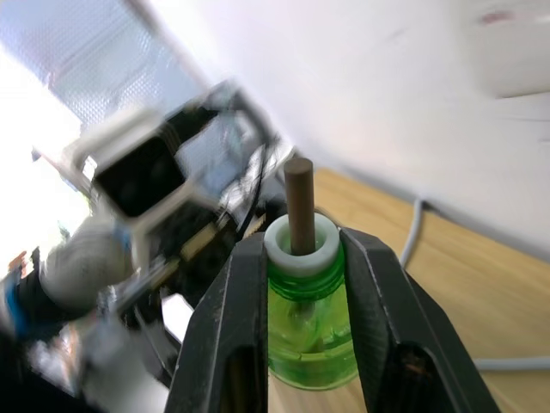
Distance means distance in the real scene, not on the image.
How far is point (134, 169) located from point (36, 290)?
0.511ft

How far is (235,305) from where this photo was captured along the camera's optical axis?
0.066 metres

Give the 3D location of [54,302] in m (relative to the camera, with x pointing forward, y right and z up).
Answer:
(0.249, -0.169, -0.072)

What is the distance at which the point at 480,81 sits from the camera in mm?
191

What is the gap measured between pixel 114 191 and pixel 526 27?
0.183 meters

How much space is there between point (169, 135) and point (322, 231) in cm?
11.7

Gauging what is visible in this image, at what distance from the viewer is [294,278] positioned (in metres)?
0.087

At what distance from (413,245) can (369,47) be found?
20.9cm

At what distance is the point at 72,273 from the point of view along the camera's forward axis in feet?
0.812

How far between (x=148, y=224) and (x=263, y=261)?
114 millimetres

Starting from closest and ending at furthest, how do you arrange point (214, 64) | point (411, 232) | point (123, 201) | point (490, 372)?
1. point (123, 201)
2. point (490, 372)
3. point (411, 232)
4. point (214, 64)

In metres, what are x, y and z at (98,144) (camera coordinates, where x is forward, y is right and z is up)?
(0.162, -0.088, 0.030)

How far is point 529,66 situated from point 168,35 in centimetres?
103.8

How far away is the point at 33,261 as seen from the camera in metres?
0.255

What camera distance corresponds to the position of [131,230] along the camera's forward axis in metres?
0.173

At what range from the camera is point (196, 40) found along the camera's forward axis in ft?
2.457

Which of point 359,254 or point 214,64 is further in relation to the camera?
point 214,64

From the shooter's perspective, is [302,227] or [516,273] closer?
[302,227]

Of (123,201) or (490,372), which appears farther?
(490,372)

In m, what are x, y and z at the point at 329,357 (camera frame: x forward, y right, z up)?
(0.096, 0.015, -0.043)

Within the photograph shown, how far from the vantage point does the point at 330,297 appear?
0.092m

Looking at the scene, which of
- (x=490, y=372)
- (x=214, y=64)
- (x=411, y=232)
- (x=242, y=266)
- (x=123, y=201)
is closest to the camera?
(x=242, y=266)

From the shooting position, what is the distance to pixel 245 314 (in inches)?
2.53
